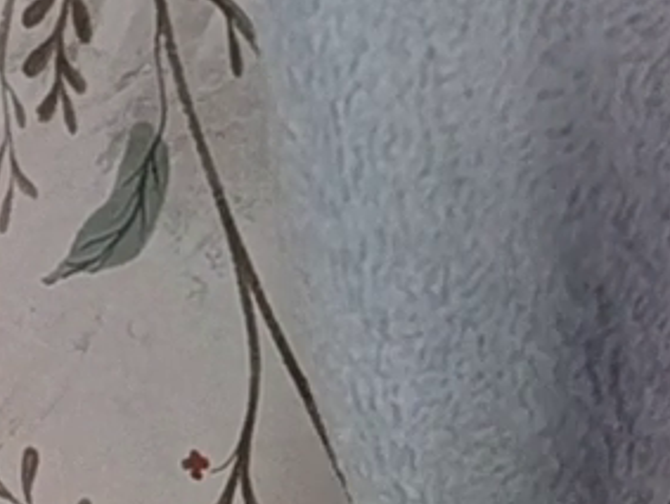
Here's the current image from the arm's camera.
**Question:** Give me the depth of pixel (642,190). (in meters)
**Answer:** 0.071 meters

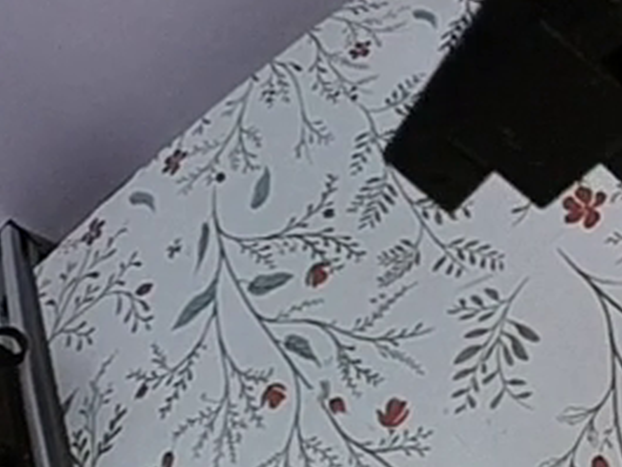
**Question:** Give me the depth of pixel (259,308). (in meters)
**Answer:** 0.350 meters

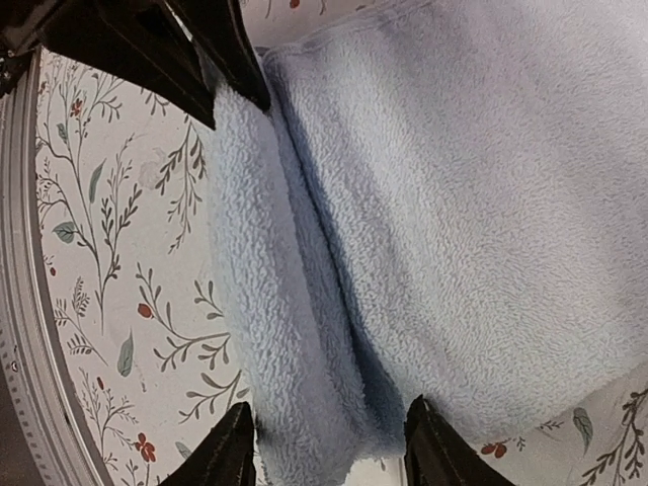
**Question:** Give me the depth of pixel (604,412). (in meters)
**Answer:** 0.096 meters

